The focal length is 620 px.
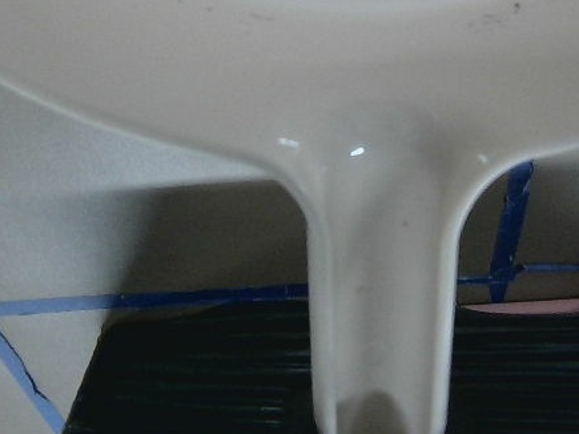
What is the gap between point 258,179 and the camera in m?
0.236

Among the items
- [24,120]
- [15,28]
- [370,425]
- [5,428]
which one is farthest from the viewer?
[5,428]

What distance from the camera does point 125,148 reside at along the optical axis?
0.740ft

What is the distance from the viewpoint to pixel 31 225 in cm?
25.1

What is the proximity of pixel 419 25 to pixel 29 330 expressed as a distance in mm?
227

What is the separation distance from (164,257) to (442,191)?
14.8 centimetres

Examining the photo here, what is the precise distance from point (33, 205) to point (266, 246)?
0.092 metres

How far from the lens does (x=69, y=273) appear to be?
10.64 inches

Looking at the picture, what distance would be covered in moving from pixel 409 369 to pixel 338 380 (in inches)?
0.73

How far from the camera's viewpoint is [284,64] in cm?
16.2

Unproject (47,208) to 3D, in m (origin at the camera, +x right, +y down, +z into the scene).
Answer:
(-0.093, -0.003, 0.245)

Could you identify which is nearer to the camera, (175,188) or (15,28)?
(15,28)

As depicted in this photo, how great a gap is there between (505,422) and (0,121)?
21.3cm

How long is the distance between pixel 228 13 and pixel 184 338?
156 millimetres

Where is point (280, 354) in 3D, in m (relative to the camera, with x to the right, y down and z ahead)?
(-0.004, 0.058, 0.262)

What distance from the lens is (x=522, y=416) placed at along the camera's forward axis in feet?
0.768

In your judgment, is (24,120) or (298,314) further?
(298,314)

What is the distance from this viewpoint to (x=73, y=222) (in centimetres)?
25.0

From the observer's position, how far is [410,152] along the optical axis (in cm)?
15.0

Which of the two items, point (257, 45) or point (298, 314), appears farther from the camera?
point (298, 314)

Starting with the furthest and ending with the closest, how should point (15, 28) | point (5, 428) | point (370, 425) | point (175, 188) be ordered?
1. point (5, 428)
2. point (175, 188)
3. point (370, 425)
4. point (15, 28)

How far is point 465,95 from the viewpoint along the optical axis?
0.501 ft

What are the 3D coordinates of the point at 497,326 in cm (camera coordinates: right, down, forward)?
(9.0, 4.8, 26.5)
